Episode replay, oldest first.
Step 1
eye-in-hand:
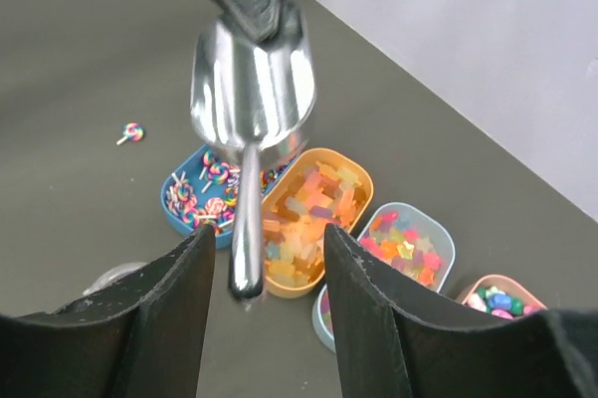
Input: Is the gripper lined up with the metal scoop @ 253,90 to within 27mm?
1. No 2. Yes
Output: 2
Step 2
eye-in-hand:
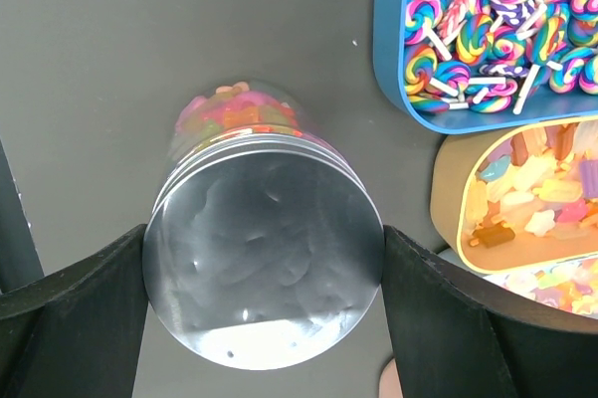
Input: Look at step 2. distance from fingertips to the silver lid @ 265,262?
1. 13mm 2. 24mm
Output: 2
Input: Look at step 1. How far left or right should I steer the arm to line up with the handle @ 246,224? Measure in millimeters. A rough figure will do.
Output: 7mm left.
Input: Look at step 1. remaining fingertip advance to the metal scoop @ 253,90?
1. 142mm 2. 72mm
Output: 2
